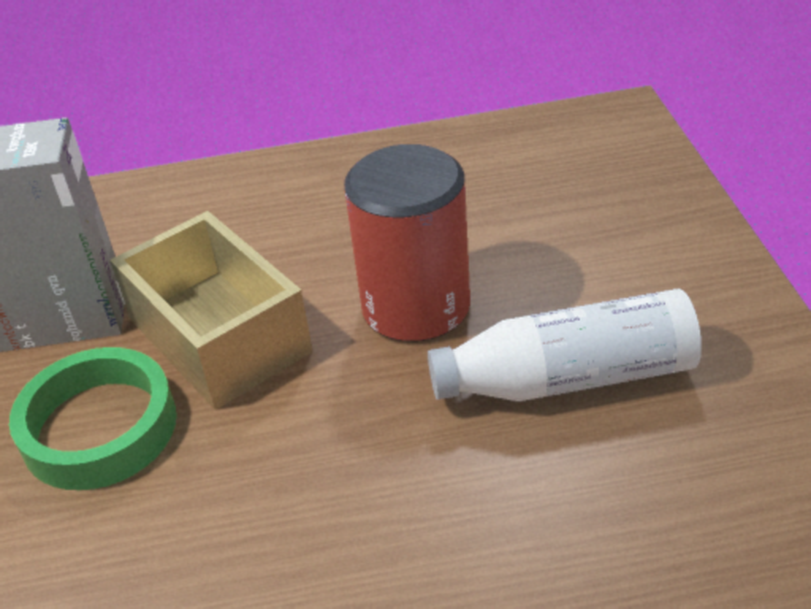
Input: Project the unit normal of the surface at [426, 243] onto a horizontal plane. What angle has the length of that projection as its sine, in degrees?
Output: ~90 deg
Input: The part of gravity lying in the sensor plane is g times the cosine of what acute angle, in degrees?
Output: ~42 deg
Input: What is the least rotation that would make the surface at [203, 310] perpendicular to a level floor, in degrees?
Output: ~90 deg
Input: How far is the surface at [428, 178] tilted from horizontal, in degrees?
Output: ~0 deg
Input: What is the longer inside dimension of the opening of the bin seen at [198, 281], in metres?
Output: ~0.10 meters
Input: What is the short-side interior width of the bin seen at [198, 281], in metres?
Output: ~0.06 meters
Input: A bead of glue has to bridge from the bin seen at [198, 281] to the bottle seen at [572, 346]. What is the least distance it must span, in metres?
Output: ~0.08 meters
